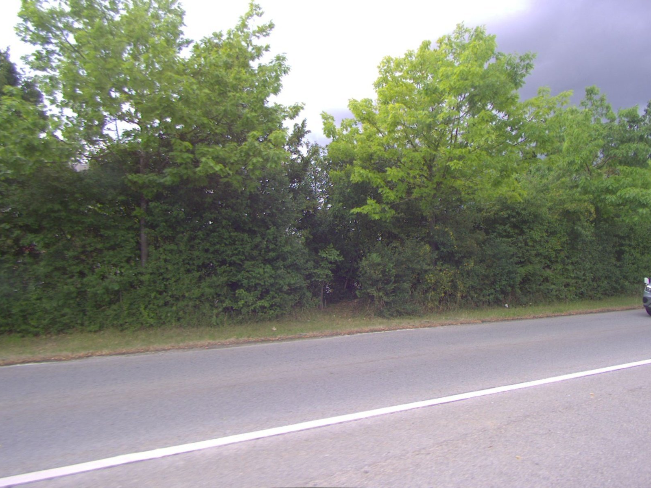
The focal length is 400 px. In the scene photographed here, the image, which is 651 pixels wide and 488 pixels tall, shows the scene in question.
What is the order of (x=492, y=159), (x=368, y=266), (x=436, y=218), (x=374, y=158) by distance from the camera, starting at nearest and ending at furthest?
(x=492, y=159) < (x=368, y=266) < (x=436, y=218) < (x=374, y=158)

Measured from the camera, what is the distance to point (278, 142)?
25.4 feet

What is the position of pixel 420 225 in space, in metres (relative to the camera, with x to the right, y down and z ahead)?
(3.13, -0.58, 13.31)

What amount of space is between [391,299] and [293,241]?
10.5ft

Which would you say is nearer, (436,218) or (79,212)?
(79,212)

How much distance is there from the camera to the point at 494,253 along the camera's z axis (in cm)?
1341

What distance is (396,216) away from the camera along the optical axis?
47.4 ft

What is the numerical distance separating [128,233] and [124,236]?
133 millimetres

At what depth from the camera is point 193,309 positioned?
30.0 ft

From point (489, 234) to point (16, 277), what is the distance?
43.8 feet

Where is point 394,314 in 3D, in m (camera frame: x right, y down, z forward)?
(1.66, 1.64, 9.65)

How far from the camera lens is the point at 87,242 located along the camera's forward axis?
8.92 m

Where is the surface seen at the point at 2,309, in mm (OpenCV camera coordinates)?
(-6499, 1267, 7917)

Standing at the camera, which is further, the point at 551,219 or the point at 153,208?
the point at 551,219

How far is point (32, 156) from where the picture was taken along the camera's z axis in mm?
7198

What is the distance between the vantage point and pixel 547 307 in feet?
39.3

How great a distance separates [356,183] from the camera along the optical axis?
12.3 m

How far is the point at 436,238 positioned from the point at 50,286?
10.5 meters

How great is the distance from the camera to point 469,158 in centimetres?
1058

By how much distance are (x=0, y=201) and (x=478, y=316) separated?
11.2 meters

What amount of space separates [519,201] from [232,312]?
10.9 m

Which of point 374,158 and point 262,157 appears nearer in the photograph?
point 262,157

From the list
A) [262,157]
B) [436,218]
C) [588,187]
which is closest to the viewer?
[262,157]
